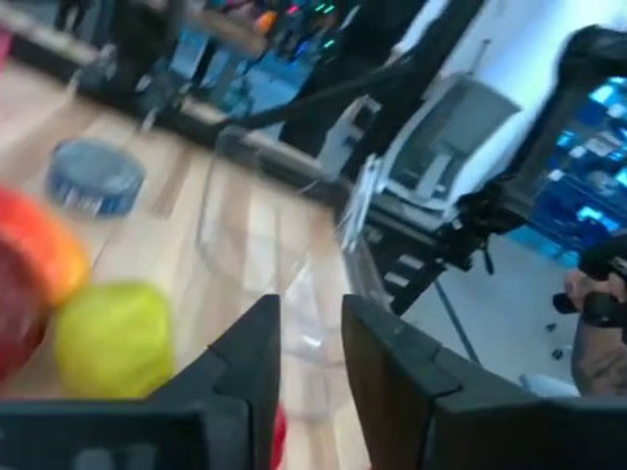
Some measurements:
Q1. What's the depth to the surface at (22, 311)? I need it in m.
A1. The camera is 0.206 m from the surface at (22, 311).

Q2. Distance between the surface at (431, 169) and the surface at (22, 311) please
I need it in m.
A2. The distance is about 2.319 m.

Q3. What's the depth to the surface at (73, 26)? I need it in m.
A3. Its depth is about 2.022 m.

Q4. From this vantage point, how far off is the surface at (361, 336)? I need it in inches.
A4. Maybe 3.5 in.

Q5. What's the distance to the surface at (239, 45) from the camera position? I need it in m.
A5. It's roughly 1.717 m from the lens.

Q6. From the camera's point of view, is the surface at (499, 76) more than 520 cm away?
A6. no

